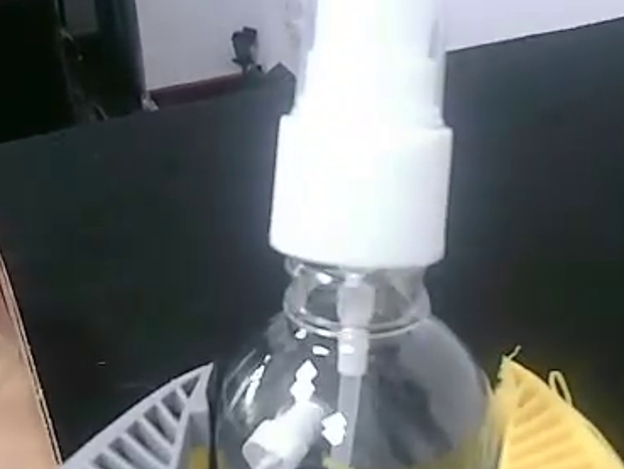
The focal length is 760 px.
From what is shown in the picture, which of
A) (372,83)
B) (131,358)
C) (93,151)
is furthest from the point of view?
(93,151)

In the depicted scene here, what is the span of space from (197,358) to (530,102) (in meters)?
0.384

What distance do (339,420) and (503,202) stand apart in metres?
0.415

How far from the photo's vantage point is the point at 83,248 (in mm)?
469

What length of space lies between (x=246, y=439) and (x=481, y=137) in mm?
498

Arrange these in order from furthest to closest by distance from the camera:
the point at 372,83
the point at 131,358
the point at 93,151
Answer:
1. the point at 93,151
2. the point at 131,358
3. the point at 372,83

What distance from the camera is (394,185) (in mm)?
99

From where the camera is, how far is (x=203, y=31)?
1927 millimetres

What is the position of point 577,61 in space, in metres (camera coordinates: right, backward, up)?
(0.246, -0.704, 0.160)

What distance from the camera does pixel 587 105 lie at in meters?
0.621

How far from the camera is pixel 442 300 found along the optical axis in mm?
415

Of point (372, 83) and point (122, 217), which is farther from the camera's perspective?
point (122, 217)

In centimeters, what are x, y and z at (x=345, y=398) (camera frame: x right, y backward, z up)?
(0.5, -10.7, -2.3)

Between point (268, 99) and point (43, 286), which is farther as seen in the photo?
point (268, 99)

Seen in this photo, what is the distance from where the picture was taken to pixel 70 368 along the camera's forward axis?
37.9 centimetres

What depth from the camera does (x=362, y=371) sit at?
0.107 meters

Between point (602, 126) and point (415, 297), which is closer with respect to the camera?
point (415, 297)

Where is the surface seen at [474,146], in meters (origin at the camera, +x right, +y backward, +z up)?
(0.121, -0.569, 0.066)

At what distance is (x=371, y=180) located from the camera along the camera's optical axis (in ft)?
0.323

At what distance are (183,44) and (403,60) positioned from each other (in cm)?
191.1

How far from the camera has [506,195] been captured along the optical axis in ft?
1.660

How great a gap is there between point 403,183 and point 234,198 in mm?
418

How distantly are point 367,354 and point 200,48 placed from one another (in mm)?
1919
